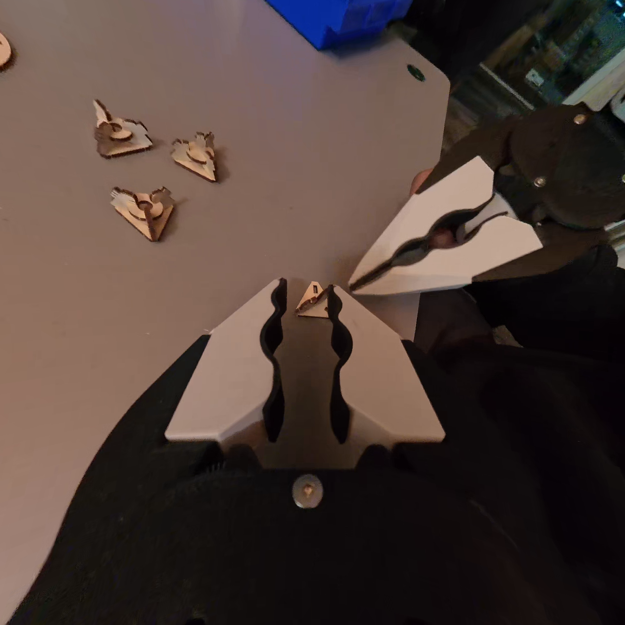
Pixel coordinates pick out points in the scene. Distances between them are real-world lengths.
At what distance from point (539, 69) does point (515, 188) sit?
485.9cm

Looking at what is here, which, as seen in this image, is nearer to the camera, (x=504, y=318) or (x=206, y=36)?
(x=206, y=36)

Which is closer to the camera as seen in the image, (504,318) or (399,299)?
(399,299)

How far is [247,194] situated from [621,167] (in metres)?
0.216

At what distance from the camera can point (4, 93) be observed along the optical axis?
15.2 cm

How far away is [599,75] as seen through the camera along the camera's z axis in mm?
2414

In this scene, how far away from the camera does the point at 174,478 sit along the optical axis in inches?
2.18

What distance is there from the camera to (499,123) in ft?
0.486

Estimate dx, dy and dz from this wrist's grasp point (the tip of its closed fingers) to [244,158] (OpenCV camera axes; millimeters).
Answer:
(-53, -106, 52)

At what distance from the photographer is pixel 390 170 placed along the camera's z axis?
276mm

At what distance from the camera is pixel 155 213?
14.9 cm

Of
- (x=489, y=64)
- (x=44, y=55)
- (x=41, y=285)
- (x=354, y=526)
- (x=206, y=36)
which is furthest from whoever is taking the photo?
(x=489, y=64)

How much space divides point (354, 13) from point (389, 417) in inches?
16.03

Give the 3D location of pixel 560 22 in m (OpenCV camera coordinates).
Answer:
(2.843, -3.321, 3.008)

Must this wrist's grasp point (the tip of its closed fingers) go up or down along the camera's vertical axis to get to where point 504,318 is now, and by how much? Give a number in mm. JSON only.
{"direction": "down", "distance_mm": 22}

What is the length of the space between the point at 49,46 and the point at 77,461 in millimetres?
259

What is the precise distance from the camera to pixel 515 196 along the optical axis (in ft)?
0.499

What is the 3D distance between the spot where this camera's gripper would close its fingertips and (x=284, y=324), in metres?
0.032

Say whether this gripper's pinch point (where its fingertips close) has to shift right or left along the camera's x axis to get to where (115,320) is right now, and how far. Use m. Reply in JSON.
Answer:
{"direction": "left", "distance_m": 0.099}

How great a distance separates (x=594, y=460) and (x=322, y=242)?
0.221 m

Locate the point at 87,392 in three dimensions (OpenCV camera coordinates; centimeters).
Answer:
(-10.1, 3.6, 11.8)

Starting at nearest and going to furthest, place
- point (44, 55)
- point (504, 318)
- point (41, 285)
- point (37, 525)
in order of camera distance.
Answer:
point (37, 525), point (41, 285), point (44, 55), point (504, 318)

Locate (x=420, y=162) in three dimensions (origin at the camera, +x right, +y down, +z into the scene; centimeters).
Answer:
(12.6, -17.4, 30.5)

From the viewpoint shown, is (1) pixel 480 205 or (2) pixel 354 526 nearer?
(2) pixel 354 526

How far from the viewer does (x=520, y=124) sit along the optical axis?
0.145 meters

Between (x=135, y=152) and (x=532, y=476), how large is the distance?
1.086ft

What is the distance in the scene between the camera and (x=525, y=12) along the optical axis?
151.6 cm
